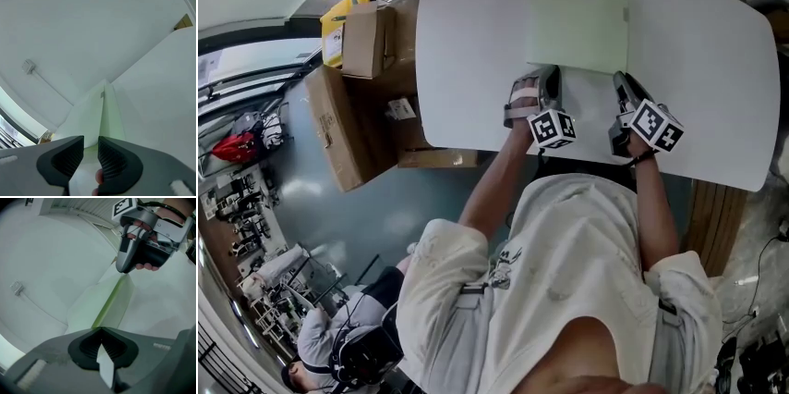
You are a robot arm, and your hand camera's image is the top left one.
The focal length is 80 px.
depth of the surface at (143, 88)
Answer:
Around 24.1 cm
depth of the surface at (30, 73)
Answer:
Around 42.7 cm
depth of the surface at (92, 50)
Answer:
Around 43.2 cm
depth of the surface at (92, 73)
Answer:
Around 48.7 cm
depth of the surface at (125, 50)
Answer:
Around 44.9 cm
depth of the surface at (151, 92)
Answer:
Around 20.9 cm
